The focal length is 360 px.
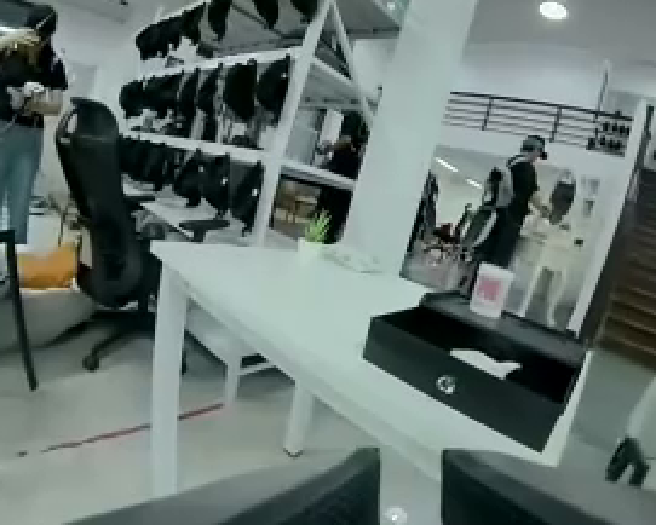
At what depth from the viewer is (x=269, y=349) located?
1.676 ft

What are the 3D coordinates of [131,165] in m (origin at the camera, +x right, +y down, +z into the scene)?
(-1.300, -0.627, 2.332)

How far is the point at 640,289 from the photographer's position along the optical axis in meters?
3.000

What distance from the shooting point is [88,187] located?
57.60 inches

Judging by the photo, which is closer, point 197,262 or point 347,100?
point 197,262

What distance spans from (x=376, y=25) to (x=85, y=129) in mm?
1470

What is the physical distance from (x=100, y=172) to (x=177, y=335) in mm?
850

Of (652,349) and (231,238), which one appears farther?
(652,349)

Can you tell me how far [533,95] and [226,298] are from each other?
779.1 cm

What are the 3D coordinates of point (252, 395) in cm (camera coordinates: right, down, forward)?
(-35.6, 60.4, 164.5)

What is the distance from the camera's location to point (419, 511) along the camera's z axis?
1.112 m

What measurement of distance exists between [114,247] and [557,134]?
7.253 metres

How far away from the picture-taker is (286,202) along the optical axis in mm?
6332

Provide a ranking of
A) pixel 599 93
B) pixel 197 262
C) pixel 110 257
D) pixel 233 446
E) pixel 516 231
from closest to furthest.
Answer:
pixel 197 262
pixel 233 446
pixel 110 257
pixel 516 231
pixel 599 93

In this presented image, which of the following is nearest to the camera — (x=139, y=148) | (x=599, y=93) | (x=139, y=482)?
(x=139, y=482)

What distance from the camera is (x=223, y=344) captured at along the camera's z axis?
165.4cm

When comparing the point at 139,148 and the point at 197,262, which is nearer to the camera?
the point at 197,262

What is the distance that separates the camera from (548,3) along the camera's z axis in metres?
4.701

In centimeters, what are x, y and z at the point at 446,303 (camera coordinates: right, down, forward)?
(18.0, 6.4, 53.7)

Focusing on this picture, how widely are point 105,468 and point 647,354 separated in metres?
3.965

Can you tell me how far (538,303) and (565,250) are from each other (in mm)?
579

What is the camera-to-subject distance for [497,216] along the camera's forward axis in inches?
115.18

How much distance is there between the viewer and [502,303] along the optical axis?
52.3cm
